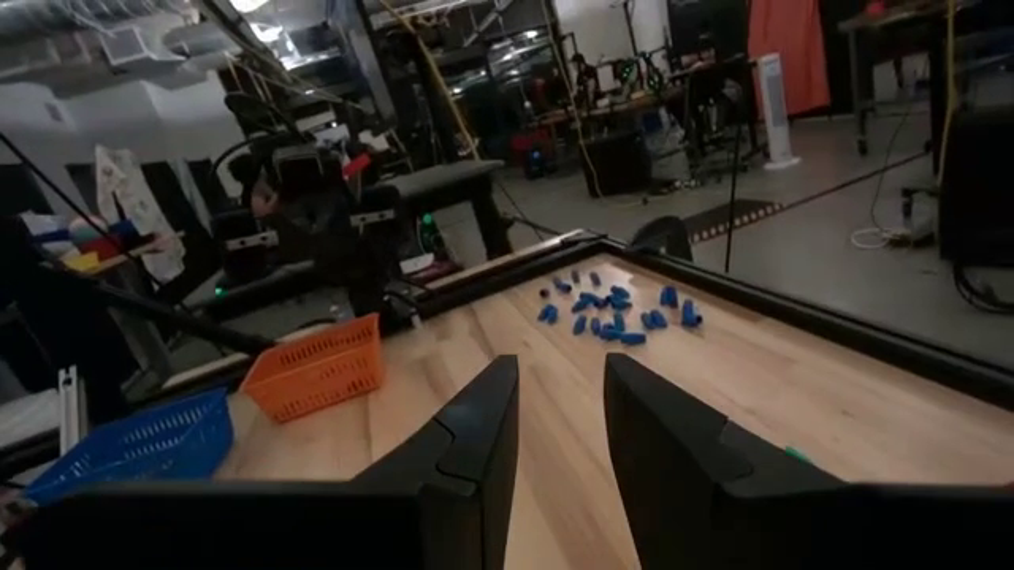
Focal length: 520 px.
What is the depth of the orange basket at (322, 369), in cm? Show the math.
Physical size ~ 14.5 cm
Edges: (249, 395), (378, 349)
Apparent size = sqrt((378 - 249)**2 + (395 - 349)**2) = 137 px
Distance = focal length * physical size / apparent size = 520 * 14.5 / 137 = 55.0 cm
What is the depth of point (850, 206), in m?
2.97
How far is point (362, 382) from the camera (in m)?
0.57
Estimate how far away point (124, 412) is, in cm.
67.0
